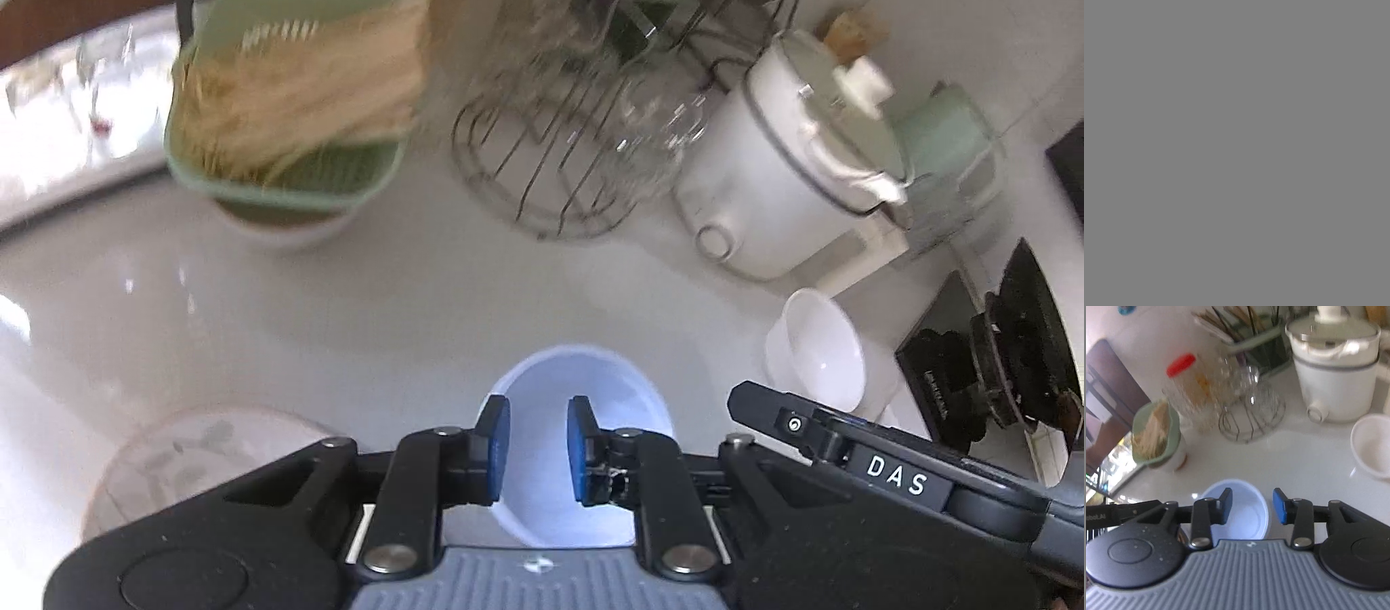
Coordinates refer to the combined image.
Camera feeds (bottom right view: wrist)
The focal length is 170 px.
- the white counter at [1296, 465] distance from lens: 30.4 cm
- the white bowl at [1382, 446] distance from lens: 23.9 cm
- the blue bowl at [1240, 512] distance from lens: 30.2 cm
